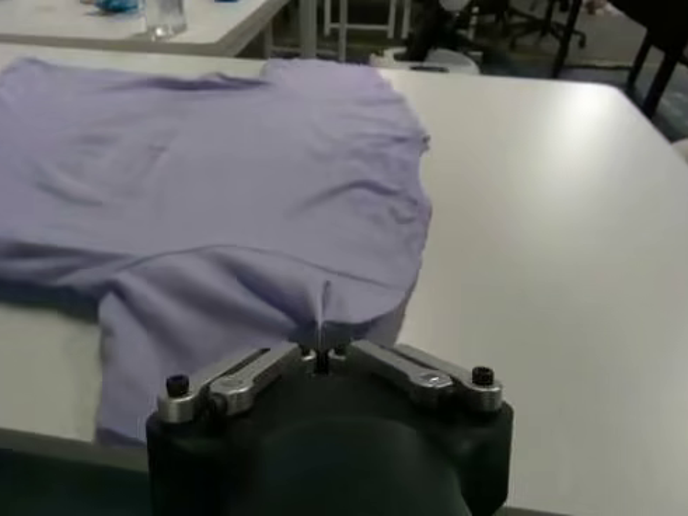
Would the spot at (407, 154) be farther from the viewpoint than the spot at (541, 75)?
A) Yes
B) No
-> B) No
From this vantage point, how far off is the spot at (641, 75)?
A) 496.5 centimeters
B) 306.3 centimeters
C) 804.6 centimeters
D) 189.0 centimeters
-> B) 306.3 centimeters
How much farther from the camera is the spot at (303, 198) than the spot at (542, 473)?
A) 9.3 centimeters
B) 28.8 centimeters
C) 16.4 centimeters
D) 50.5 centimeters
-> C) 16.4 centimeters
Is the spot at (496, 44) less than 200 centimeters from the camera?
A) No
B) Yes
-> A) No
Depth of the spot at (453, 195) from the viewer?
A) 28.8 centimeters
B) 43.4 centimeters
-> B) 43.4 centimeters
